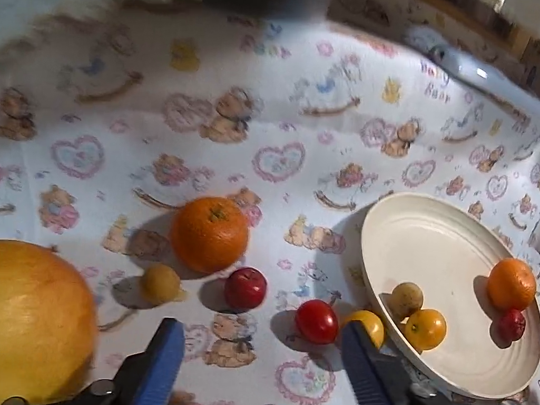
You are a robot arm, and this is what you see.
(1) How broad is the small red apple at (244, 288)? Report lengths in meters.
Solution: 0.027 meters
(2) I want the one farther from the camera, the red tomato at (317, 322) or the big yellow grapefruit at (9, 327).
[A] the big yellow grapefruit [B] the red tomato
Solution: [B] the red tomato
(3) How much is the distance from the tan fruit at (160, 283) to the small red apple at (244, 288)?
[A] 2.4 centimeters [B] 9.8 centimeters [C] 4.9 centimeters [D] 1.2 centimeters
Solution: [C] 4.9 centimeters
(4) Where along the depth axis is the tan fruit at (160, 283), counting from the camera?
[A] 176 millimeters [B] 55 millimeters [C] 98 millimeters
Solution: [A] 176 millimeters
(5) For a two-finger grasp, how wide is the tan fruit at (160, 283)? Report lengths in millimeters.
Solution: 24 millimeters
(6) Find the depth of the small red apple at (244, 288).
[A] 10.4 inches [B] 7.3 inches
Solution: [B] 7.3 inches
